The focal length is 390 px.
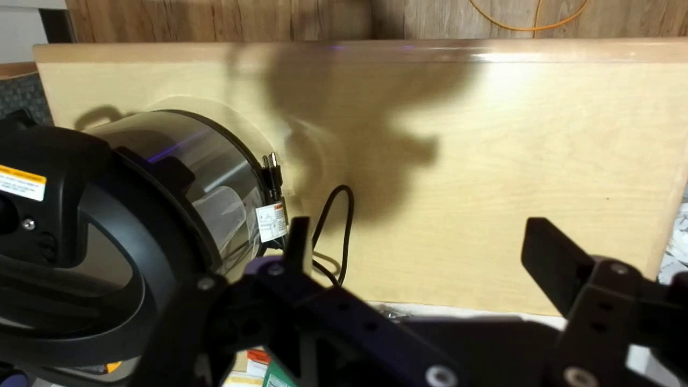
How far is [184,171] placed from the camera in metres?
0.395

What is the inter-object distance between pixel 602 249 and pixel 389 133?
326 millimetres

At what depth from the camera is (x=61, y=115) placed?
24.18 inches

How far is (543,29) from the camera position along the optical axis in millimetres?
1156

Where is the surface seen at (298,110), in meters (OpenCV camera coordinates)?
(-0.065, -0.115, 0.539)

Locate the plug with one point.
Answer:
[272,174]

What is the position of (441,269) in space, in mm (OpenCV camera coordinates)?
(143, 112, 589)

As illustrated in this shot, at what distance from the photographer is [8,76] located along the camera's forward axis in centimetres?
101.6

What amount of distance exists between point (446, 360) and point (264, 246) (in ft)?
1.673

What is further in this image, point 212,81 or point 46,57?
point 46,57

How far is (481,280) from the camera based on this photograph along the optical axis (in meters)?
0.582

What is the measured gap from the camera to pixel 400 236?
0.582 meters

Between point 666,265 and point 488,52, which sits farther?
point 666,265

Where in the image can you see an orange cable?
(533,29)

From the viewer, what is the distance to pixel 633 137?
47.5 centimetres

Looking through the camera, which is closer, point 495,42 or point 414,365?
point 414,365

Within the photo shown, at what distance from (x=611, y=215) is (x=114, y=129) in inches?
23.94

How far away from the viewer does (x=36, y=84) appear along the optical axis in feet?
3.147

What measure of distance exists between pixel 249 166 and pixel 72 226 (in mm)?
235

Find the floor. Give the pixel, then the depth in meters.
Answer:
(161, 21), 1.364 meters
